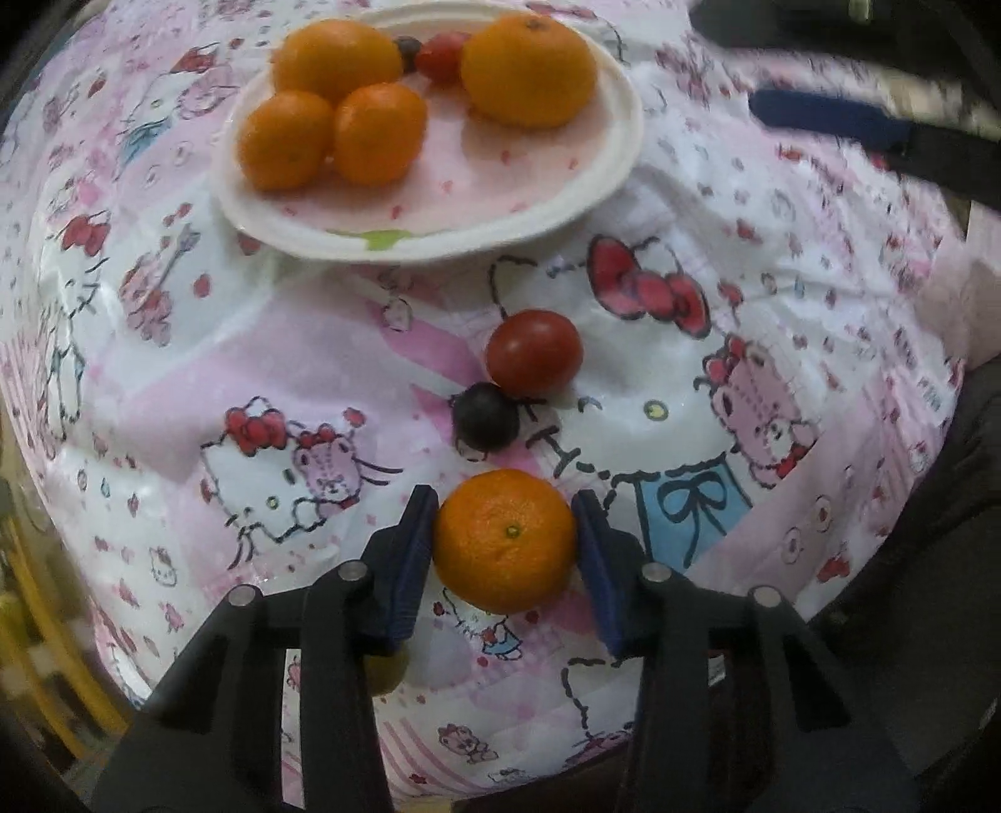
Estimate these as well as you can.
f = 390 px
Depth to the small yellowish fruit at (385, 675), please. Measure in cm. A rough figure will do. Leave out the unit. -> 10
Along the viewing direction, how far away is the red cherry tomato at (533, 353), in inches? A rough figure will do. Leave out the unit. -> 5
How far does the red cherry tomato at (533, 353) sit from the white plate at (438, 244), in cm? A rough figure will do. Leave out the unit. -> 5
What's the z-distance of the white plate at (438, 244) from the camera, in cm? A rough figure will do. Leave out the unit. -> 11
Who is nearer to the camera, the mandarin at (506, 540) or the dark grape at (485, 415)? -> mandarin
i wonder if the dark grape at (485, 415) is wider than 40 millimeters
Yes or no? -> No
